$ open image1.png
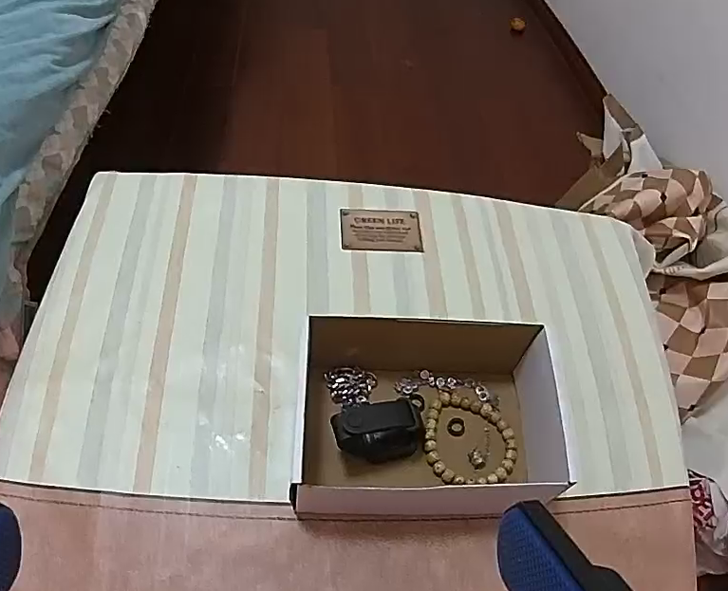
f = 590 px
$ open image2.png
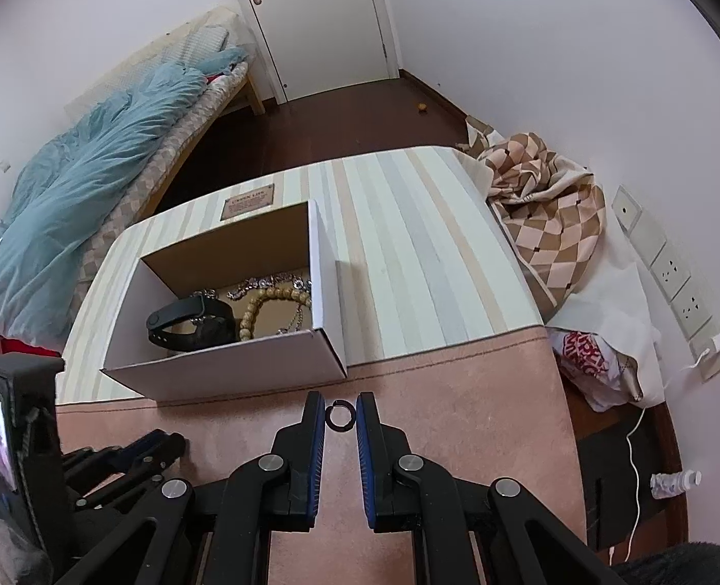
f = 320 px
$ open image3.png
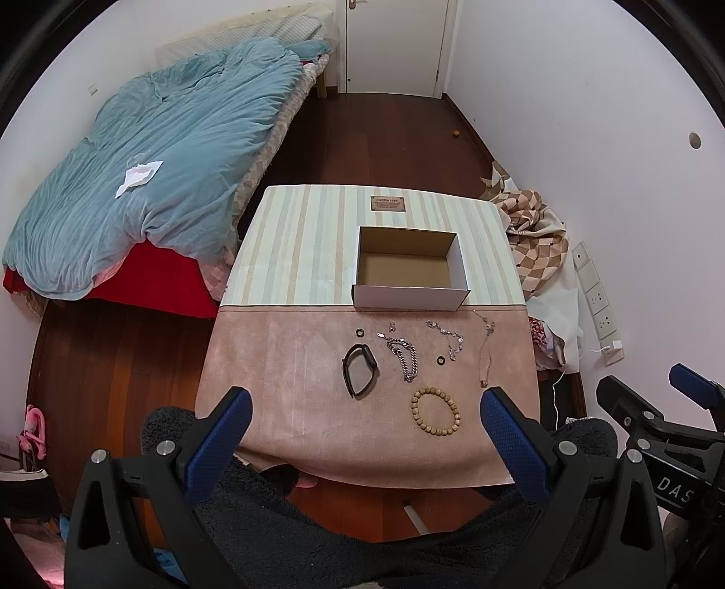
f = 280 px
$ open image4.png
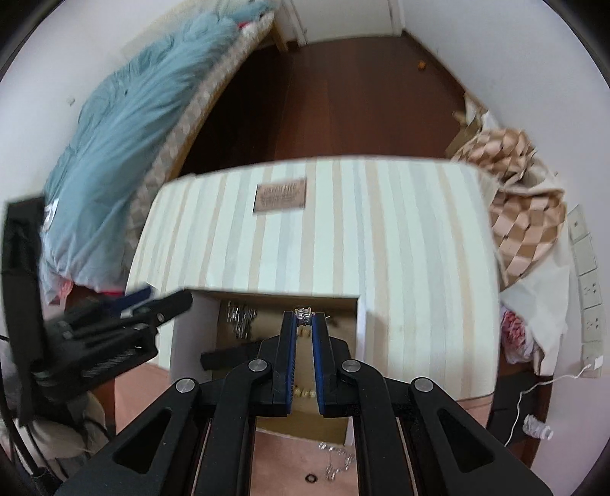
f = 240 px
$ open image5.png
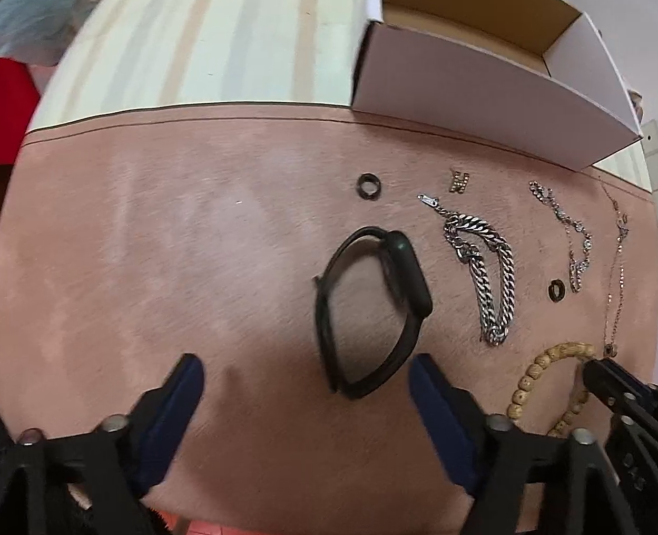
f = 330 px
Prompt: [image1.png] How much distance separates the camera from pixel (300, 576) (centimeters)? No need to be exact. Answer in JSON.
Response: {"result_cm": 36}

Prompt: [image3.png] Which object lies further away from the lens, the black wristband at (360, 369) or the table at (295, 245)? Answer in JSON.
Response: {"result": "table"}

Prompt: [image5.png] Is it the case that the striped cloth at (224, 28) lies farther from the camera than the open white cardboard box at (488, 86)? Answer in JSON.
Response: {"result": true}

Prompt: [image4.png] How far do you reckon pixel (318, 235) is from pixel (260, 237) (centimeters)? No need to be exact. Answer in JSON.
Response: {"result_cm": 7}

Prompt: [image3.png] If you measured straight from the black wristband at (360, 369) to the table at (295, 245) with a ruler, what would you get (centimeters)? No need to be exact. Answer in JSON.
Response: {"result_cm": 27}

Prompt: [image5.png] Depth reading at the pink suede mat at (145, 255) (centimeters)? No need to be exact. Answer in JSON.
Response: {"result_cm": 15}

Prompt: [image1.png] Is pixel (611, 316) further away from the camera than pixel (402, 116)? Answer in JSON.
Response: {"result": false}

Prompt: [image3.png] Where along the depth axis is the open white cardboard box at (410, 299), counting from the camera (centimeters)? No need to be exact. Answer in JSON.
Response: {"result_cm": 43}

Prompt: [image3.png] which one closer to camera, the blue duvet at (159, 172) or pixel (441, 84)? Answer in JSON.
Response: {"result": "blue duvet at (159, 172)"}

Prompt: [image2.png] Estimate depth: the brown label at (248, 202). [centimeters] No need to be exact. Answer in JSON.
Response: {"result_cm": 38}

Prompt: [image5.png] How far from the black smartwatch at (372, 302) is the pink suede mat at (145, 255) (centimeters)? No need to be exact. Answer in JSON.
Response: {"result_cm": 12}

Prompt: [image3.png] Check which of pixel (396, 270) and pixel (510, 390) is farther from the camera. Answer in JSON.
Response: {"result": "pixel (396, 270)"}

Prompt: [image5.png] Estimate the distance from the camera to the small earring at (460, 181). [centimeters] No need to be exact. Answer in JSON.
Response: {"result_cm": 17}

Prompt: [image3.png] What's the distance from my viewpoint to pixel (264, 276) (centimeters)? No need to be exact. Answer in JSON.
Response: {"result_cm": 49}

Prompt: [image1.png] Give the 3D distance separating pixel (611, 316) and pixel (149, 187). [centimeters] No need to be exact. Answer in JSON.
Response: {"result_cm": 46}

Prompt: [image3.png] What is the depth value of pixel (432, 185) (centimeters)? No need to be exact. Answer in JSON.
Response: {"result_cm": 130}

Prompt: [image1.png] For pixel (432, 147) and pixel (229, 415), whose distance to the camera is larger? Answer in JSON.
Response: {"result": "pixel (432, 147)"}

